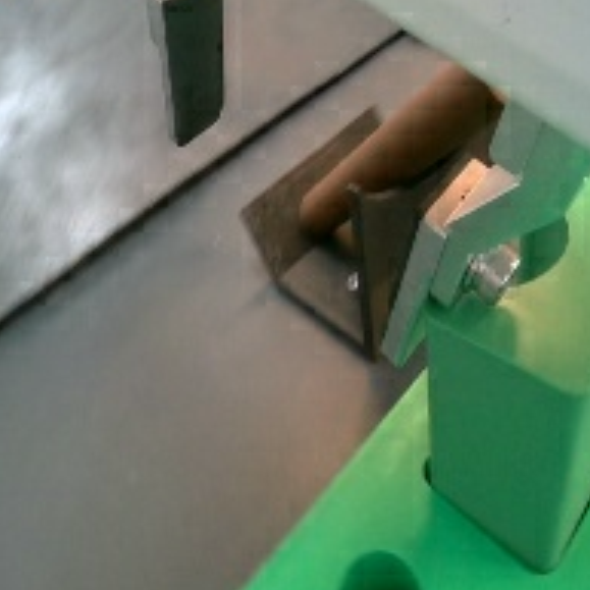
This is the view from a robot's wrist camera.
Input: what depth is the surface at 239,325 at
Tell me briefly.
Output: Looks like 28.7 cm.
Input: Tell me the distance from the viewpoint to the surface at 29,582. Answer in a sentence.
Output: The depth is 20.6 cm.
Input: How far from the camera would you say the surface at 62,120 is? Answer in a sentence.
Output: I'd say 37.8 cm.
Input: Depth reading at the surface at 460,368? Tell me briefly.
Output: Around 11.3 cm.
